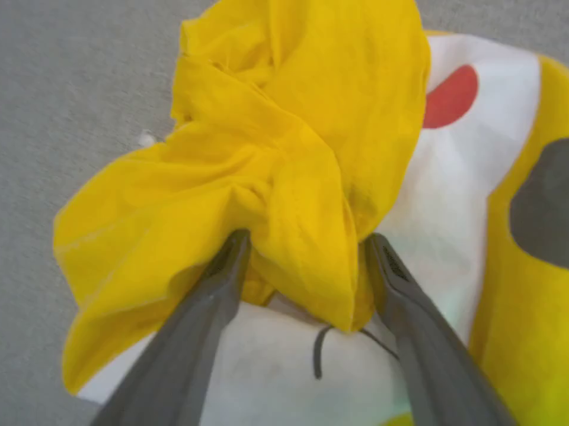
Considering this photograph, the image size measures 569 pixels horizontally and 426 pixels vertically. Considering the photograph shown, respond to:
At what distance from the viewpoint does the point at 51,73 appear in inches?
5.33

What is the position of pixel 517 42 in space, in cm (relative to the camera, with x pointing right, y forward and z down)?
(9.4, 11.0, -6.9)

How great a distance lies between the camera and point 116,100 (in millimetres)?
128

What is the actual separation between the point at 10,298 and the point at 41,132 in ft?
0.25

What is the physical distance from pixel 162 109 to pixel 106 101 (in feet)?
0.09

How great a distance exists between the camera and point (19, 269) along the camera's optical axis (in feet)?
0.43

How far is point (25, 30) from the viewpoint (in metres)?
0.14

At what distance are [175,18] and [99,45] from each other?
0.04 metres

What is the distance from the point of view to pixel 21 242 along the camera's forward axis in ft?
0.43

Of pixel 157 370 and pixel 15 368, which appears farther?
pixel 15 368

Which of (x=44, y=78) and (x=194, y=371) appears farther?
(x=44, y=78)

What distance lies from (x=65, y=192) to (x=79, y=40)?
0.07 meters

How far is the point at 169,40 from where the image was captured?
12.9cm

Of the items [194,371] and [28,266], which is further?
[28,266]

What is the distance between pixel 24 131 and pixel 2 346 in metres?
0.10

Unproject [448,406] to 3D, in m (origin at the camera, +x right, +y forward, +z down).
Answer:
(0.031, 0.053, 0.037)

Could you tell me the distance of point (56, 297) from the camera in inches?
4.94

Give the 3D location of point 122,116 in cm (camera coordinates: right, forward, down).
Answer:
(-6.9, 12.7, -4.2)

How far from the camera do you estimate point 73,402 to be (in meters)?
0.12

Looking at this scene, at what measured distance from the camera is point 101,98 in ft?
0.43
